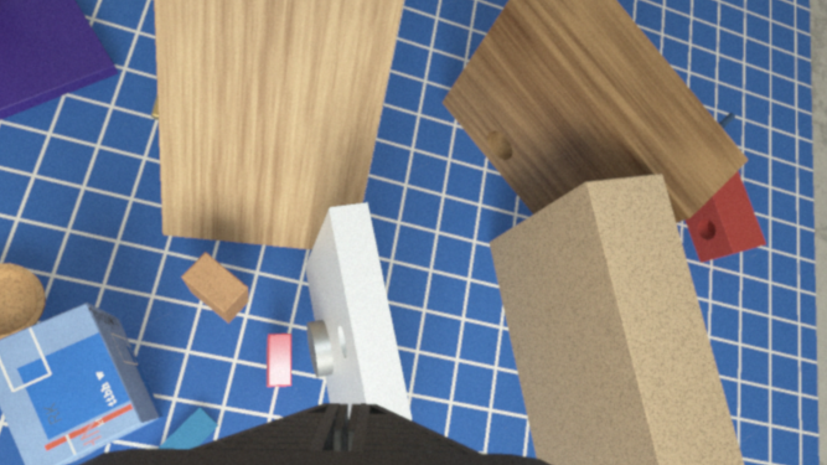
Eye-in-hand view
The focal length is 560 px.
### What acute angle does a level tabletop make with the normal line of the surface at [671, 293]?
Approximately 90 degrees

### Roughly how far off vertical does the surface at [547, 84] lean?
Approximately 0 degrees

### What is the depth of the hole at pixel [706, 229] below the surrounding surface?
Approximately 1.2 cm

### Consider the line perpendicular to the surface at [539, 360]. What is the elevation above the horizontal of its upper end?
Approximately 0 degrees

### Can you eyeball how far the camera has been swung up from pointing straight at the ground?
Approximately 22 degrees

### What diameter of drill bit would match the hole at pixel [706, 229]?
Approximately 1.9 cm

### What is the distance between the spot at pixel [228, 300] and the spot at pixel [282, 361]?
Approximately 5.0 cm

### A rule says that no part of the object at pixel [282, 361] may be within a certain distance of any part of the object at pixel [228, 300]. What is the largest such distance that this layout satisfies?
Approximately 2.9 cm

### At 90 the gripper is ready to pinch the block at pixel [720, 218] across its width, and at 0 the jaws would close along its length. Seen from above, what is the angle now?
Approximately 73 degrees

